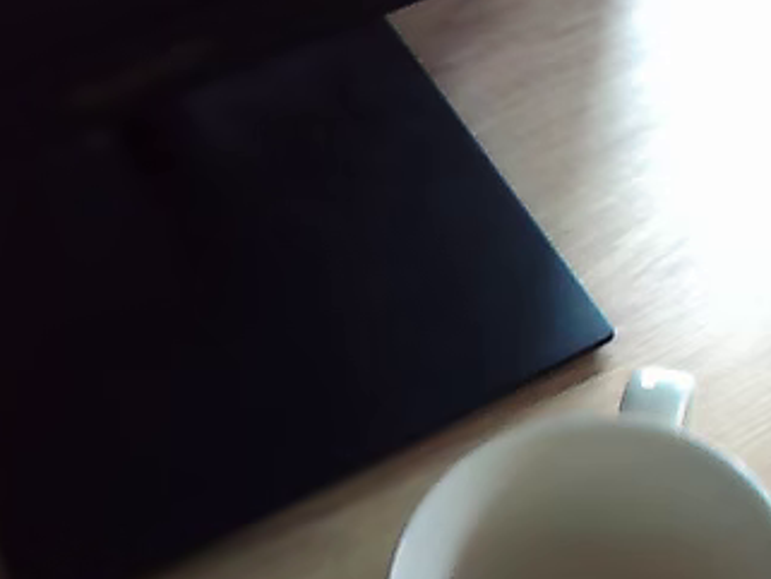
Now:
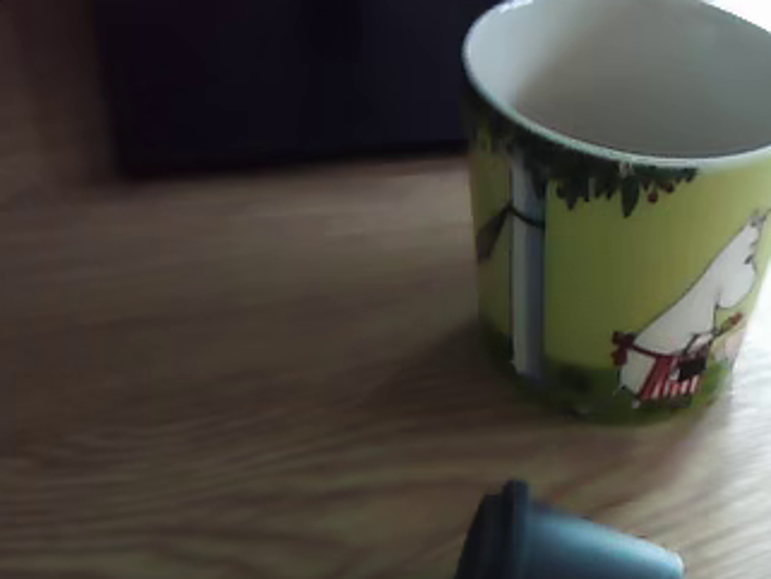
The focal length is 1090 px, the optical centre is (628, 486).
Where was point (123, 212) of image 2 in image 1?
out of view
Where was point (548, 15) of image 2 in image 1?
[471, 488]
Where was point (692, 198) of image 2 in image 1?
out of view
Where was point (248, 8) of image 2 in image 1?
[98, 296]
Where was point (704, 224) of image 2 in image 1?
out of view
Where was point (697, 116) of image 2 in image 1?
[658, 511]
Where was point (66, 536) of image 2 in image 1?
out of view
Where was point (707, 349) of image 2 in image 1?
out of view
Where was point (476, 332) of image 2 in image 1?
out of view
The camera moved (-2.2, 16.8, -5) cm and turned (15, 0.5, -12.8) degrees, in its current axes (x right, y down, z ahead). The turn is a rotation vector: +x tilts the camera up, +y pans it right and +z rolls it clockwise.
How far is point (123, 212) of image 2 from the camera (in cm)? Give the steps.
In image 1: out of view, so can't triangulate
Estimated depth ≈ 31.9 cm
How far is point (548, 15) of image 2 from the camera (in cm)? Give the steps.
In image 1: (471, 488)
Lens distortion: small
With the camera's turn undone = (471, 488) rotated by (-15, -0.5, 12.8) degrees = (427, 740)
Disparity in y = 740 − 15 = 725 px
Pixels from centre = 740 − 486 = 254 px
Depth = (focal length × move down − pixels from centre × move ahead) / disparity = (1090 × 16.8 − 254 × (-5)) / 725 = (18312 − (-1270)) / 725 = 19582 / 725 = 27.0 cm
